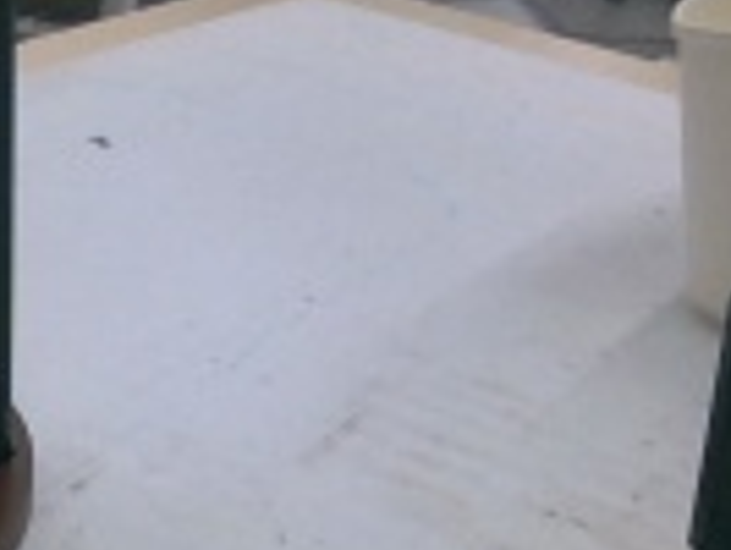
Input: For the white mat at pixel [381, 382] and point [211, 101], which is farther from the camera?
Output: point [211, 101]
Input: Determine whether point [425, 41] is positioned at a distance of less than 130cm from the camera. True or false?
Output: true
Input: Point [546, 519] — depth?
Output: 29.2cm
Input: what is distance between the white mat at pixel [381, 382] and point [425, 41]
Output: 33.7cm
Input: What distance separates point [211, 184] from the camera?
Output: 43.7cm
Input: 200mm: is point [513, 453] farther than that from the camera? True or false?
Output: true
